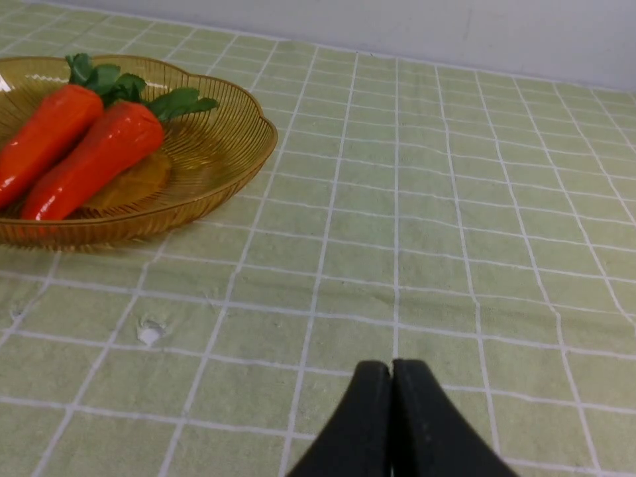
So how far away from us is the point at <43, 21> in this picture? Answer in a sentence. The camera is 70.4 cm from the point at <43, 21>.
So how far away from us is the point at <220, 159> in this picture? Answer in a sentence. The camera is 45.7 cm from the point at <220, 159>.
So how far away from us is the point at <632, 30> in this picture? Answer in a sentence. The camera is 69.5 cm from the point at <632, 30>.
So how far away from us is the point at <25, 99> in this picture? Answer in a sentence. The camera is 48.3 cm from the point at <25, 99>.
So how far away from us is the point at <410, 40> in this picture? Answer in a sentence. The camera is 73.4 cm from the point at <410, 40>.
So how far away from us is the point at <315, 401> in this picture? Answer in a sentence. The camera is 28.8 cm from the point at <315, 401>.
